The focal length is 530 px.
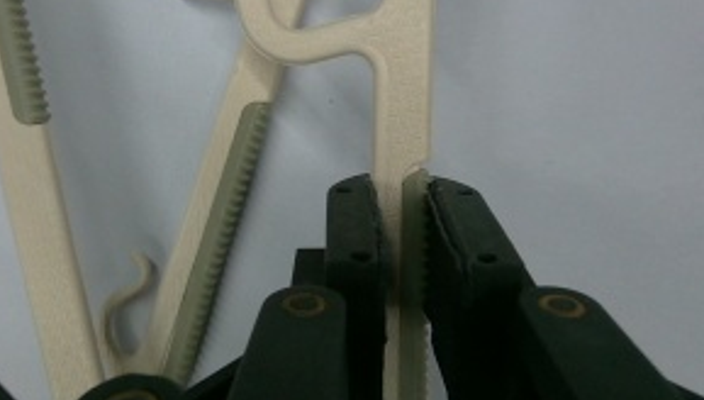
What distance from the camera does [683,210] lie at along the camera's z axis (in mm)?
124

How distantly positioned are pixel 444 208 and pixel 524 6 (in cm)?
6.3

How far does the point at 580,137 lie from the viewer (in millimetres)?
123

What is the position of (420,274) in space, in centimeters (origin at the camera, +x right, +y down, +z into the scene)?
(1.2, 1.3, 9.1)

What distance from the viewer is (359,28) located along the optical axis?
0.285 feet

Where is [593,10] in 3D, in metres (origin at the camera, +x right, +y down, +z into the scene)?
(0.056, -0.043, 0.120)

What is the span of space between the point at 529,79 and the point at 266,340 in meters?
0.09

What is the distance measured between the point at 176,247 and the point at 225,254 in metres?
0.01

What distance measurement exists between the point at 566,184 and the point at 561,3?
1.64 inches

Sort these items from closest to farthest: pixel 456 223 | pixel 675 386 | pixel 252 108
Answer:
pixel 675 386 < pixel 456 223 < pixel 252 108

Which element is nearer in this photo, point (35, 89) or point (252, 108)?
point (35, 89)

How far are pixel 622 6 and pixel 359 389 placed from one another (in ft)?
0.34

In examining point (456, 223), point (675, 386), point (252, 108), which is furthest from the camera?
point (252, 108)

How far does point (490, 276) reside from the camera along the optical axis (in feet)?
0.23

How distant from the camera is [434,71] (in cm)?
12.1

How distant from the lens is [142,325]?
126mm

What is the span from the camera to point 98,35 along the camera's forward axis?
12.1 centimetres

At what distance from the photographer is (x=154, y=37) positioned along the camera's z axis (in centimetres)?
12.1

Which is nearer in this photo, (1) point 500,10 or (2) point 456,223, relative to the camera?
(2) point 456,223

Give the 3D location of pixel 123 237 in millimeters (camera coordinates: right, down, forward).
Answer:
(-54, 9, 125)

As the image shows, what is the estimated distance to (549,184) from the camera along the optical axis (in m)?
0.12

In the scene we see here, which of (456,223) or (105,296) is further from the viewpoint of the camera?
(105,296)

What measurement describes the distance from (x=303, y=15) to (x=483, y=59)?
0.139 ft
